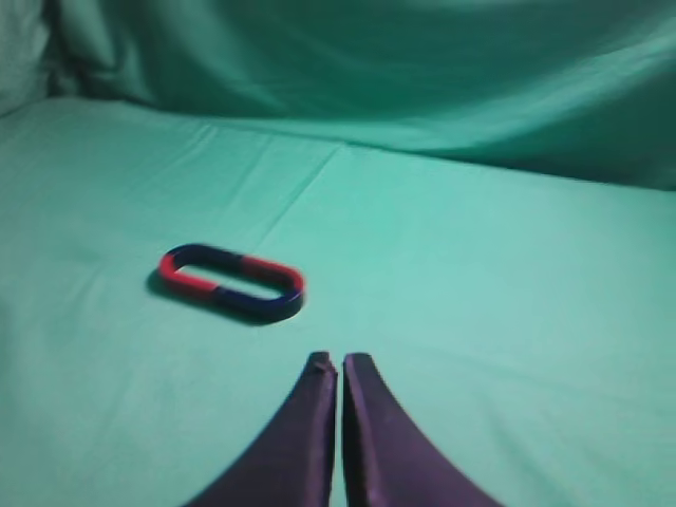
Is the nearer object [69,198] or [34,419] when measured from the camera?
[34,419]

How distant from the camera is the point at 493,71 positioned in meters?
0.640

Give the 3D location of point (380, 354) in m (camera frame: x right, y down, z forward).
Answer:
(0.034, 0.102, 0.440)

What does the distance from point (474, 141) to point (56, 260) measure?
0.519 m

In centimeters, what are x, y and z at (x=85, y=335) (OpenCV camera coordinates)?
(-22.2, 8.8, 45.4)

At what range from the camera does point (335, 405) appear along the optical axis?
9.2 cm

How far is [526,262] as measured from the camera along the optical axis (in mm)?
533

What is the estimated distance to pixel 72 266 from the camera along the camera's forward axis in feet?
1.745

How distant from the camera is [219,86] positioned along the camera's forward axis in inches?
30.79

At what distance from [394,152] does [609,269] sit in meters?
0.314

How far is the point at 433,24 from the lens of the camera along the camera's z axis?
63.2 cm

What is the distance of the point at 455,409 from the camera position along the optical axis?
0.398 metres

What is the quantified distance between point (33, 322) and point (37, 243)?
130mm

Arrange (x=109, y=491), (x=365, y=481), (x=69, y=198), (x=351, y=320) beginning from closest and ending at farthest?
(x=365, y=481) < (x=109, y=491) < (x=351, y=320) < (x=69, y=198)

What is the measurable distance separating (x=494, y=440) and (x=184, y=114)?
670mm

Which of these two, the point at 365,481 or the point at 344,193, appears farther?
the point at 344,193

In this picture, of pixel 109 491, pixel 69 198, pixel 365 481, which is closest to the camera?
pixel 365 481

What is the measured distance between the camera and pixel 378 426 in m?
0.083

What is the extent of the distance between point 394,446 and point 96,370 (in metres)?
0.409

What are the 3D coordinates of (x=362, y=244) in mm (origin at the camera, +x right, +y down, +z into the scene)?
(24, 11, 559)

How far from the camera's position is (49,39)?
83.4cm

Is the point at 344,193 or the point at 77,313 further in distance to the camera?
the point at 344,193

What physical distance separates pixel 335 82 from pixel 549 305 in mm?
416
